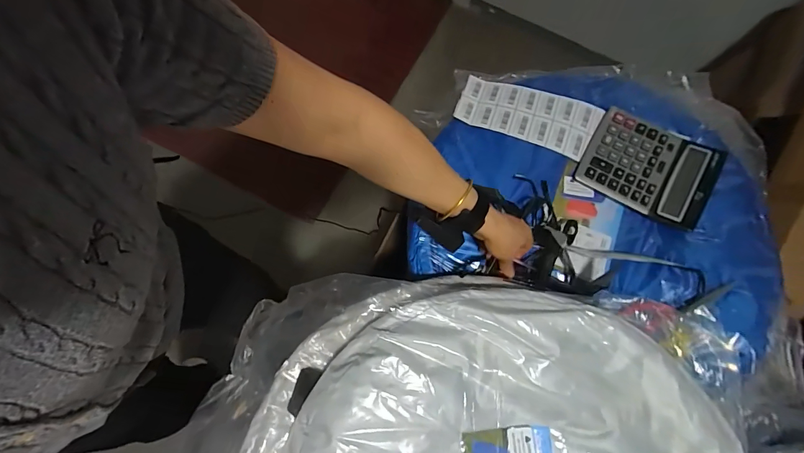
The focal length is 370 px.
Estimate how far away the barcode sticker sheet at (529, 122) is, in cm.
61.5
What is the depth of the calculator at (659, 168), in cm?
58.2
